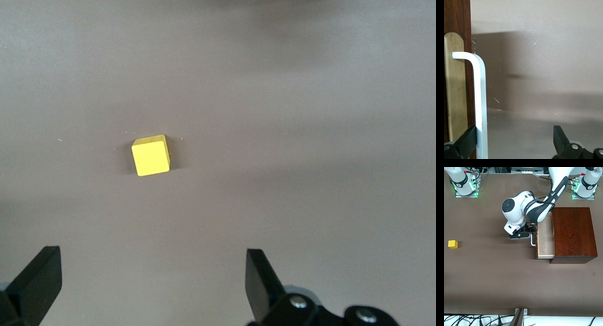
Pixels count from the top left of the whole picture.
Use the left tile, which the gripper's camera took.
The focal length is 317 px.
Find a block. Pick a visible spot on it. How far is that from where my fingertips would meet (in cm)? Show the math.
Where the fingertips would meet: pixel (156, 256), depth: about 16.4 cm
Block: pixel (151, 155), depth: about 47.5 cm
Forward = object depth - fingertip depth = 47.5 - 16.4 = 31.1 cm
Right of the fingertips: about -2.7 cm
Down from the fingertips: about -3.9 cm
Distance = sqrt(forward^2 + right^2 + down^2) = sqrt(31.1^2 + (-2.7)^2 + (-3.9)^2) = 31.5 cm
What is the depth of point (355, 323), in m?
0.09
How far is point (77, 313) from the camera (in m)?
0.60
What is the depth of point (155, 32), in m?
0.48
